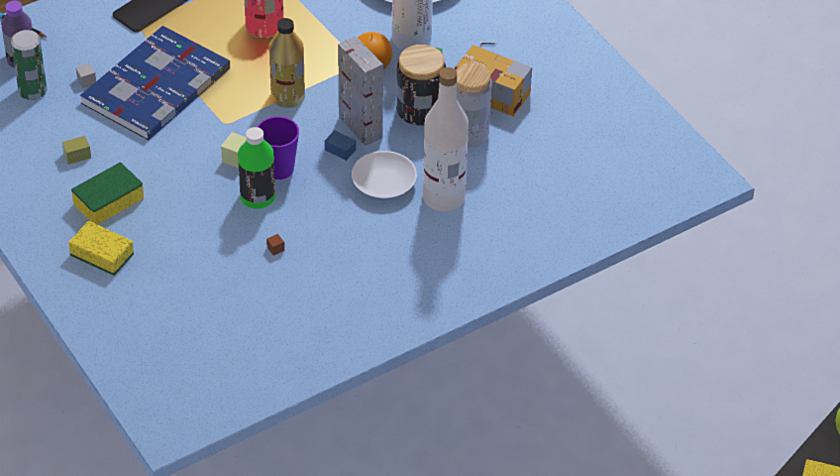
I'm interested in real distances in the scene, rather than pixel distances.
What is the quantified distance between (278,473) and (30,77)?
93.6cm

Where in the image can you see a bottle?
(445,148)

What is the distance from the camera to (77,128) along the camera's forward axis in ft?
14.19

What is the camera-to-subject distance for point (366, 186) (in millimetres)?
4228

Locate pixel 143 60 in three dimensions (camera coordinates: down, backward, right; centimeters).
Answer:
(-33.1, -441.9, -51.9)

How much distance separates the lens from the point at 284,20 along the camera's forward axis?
4264 mm

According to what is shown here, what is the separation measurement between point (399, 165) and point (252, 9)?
1.480ft

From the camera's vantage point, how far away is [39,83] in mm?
4345

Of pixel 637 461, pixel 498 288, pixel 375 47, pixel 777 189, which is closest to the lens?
pixel 498 288

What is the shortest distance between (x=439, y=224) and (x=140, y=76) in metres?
0.66

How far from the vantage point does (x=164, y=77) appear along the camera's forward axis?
438.9cm

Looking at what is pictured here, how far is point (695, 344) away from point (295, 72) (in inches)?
44.32

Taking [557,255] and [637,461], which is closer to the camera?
[557,255]

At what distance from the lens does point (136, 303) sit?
158.95 inches

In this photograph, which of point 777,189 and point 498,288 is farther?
point 777,189

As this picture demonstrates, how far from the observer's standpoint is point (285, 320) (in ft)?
13.18

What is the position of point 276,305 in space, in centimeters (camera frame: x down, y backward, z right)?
(11.6, -404.0, -24.5)

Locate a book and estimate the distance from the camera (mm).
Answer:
(155, 82), 4379 mm

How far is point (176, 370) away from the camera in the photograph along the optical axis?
3.94 m
